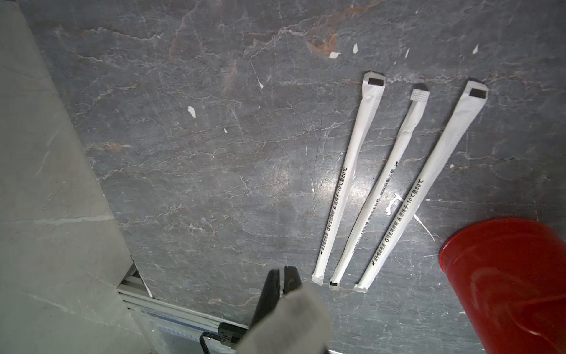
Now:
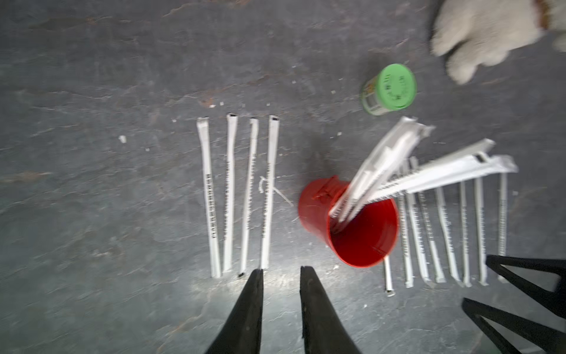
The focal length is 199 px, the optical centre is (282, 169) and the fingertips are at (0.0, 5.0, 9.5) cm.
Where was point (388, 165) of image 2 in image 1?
out of view
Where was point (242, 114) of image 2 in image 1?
[398, 75]
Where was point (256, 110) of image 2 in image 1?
[433, 66]
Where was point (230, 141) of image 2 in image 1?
[357, 133]
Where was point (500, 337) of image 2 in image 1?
out of view
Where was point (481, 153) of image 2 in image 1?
out of view
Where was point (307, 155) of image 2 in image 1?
[513, 175]
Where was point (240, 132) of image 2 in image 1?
[380, 115]
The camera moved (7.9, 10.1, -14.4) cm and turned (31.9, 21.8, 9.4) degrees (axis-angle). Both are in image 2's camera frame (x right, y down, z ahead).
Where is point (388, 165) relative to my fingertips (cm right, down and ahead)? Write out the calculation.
In image 1: out of view, so can't triangulate
Depth ≈ 18.1 cm
Right of the camera = (x − centre x) × depth / focal length = (388 − 282) × 18.1 / 199 = 9.6 cm
Down from the camera = (y − centre y) × depth / focal length = (165 − 169) × 18.1 / 199 = -0.4 cm
Offset = (right, down, depth) − fingertips = (9.6, -0.4, 18.1) − (0.0, 5.0, 9.5) = (9.6, -5.4, 8.6) cm
Between the fingers? no
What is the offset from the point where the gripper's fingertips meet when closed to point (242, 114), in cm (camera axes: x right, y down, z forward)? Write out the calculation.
In image 1: (398, 75)
Lens distortion: small
Corrected for the turn = (398, 75) rotated by (-31.9, -21.8, -9.4) degrees = (299, 188)
Parallax in y = 188 − 114 = 74 px
Pixels from centre = 188 − 169 = 19 px
Depth = (focal length × move down − pixels from centre × move ahead) / parallax = (199 × 10.1 − 19 × (-14.4)) / 74 = (2009.9 − (-273.6)) / 74 = 2283.5 / 74 = 30.9 cm
Right of the camera ≈ -6.2 cm
Down from the camera ≈ -8.0 cm
Offset = (right, down, depth) − fingertips = (-6.2, -8.0, 30.9) − (0.0, 5.0, 9.5) = (-6.2, -13.0, 21.4) cm
Between the fingers? no
